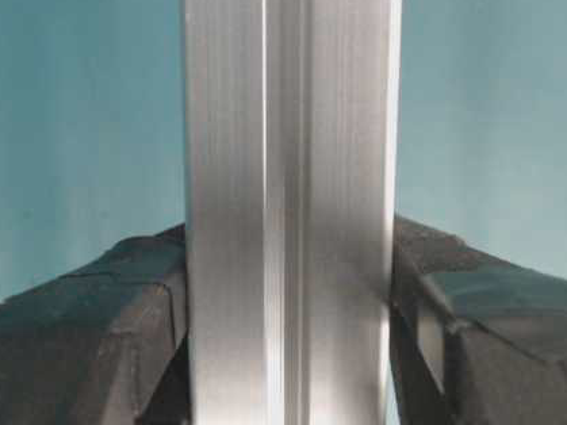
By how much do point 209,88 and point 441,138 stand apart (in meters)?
0.35

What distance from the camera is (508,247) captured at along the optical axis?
461 millimetres

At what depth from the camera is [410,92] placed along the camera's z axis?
445 millimetres

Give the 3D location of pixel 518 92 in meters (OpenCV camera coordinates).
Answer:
(0.122, -0.062, 0.444)

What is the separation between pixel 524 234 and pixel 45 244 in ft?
0.84

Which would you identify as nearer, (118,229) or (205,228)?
(205,228)

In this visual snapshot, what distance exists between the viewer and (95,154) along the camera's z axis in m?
0.45

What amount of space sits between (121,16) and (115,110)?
48 mm

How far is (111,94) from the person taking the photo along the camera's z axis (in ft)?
1.45

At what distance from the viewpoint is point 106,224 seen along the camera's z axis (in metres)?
0.46

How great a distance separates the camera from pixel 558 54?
17.22 inches

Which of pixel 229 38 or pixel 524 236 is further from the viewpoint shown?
pixel 524 236

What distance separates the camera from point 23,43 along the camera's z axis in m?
0.43

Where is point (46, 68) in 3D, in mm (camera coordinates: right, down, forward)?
(-121, -74, 439)

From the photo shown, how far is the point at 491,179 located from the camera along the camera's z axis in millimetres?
454

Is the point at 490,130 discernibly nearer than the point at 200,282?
No

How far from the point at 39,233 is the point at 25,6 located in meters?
0.12
